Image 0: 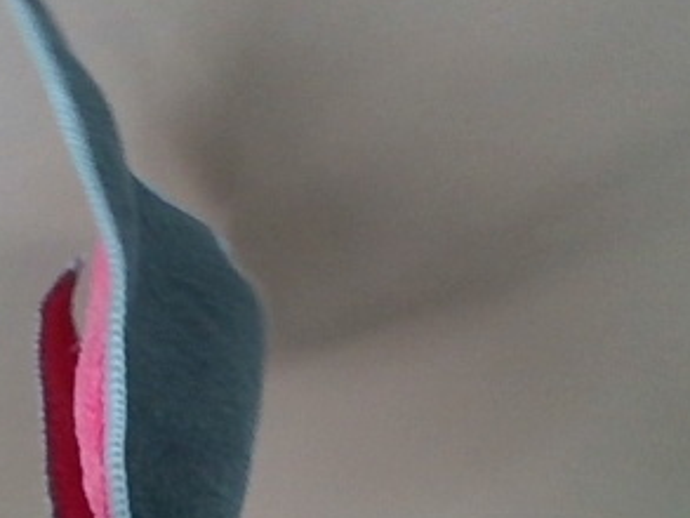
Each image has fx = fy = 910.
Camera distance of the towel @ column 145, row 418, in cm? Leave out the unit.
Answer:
17.2
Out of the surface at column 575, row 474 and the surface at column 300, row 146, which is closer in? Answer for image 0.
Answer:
surface at column 300, row 146
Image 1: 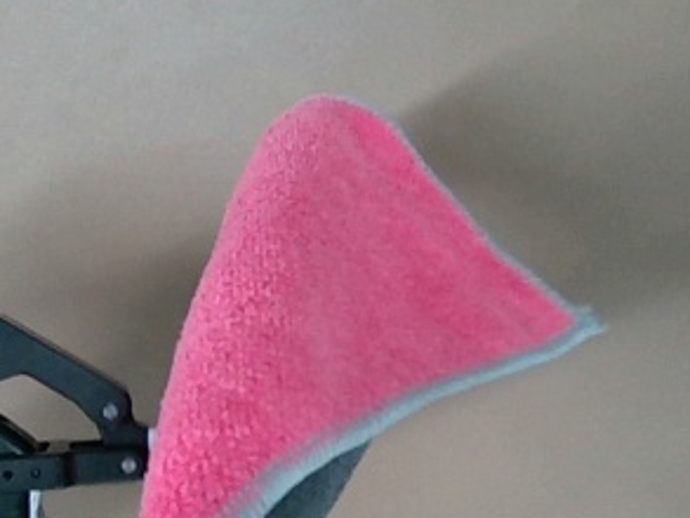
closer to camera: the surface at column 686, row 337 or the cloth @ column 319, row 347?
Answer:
cloth @ column 319, row 347
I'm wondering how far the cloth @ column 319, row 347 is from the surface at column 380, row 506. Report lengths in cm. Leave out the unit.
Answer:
44.9
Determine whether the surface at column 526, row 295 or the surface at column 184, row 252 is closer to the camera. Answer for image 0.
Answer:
surface at column 184, row 252
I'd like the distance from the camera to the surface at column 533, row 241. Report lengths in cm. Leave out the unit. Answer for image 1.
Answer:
55.5
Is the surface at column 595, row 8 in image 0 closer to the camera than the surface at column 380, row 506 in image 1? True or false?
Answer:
True.
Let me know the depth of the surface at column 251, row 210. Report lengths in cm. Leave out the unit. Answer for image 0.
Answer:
46.5
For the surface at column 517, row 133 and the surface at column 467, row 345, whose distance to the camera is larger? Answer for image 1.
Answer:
surface at column 517, row 133
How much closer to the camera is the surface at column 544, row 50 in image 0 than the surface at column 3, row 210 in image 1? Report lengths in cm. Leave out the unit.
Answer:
9.9
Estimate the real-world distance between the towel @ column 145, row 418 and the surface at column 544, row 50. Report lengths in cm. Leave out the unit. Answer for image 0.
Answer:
36.1
